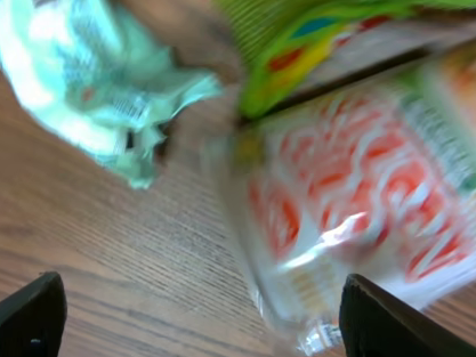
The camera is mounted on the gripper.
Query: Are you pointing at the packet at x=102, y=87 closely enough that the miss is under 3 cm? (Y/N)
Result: N
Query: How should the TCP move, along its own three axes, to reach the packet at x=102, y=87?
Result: 4.2 cm left, then 3.4 cm up, then 8.2 cm forward
